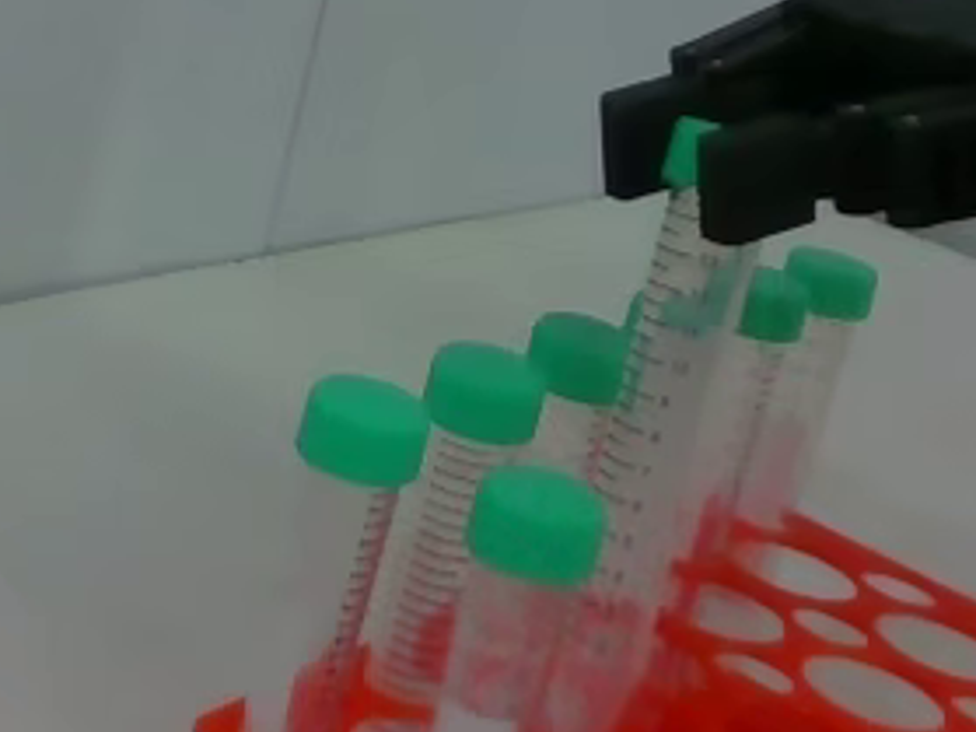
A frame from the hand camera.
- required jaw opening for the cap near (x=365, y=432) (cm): 2
